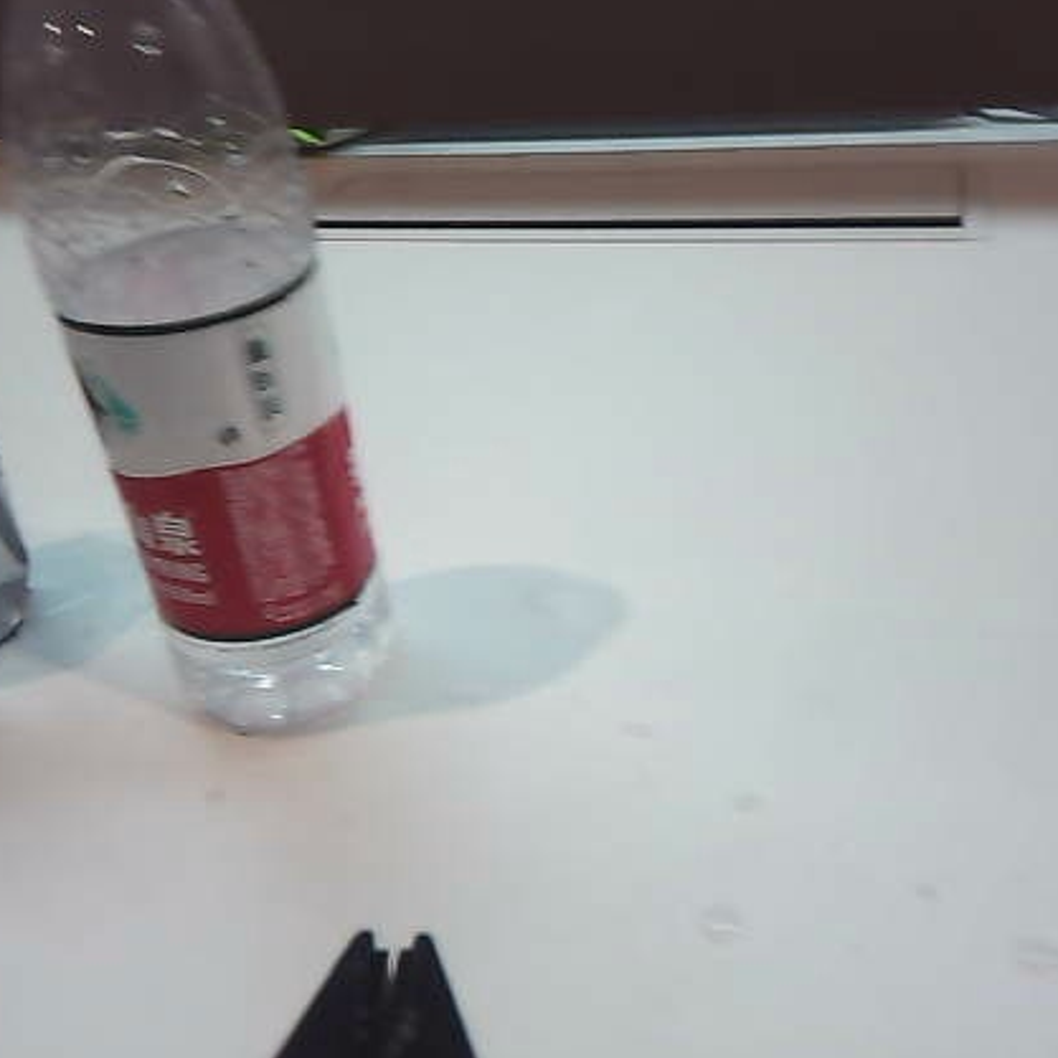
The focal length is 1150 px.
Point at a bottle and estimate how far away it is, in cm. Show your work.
Pixel: (148, 143)
Endpoints: (68, 353), (320, 282)
Span in pixels = √((320 − 68)² + (353 − 282)²) = 262 px
Actual span ≈ 6.0 cm
Distance from the camera = focal length × actual span ÷ span in pixels = 1150 × 6.0 ÷ 262 = 26.3 cm
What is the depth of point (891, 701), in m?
0.313
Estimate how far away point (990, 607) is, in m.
0.340
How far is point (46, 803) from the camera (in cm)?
31.6
